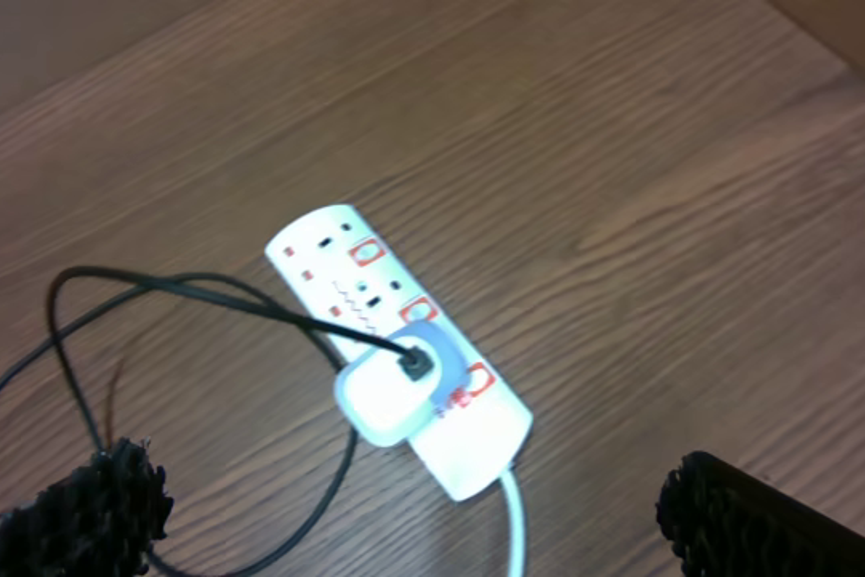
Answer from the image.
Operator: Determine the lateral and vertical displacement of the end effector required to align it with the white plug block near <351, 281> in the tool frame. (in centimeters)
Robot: Left 4.9 cm, down 6.4 cm
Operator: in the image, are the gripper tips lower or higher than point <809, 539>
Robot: Higher
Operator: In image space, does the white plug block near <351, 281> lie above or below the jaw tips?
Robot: Above
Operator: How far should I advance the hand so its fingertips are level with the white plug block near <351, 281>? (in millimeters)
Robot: 232 mm
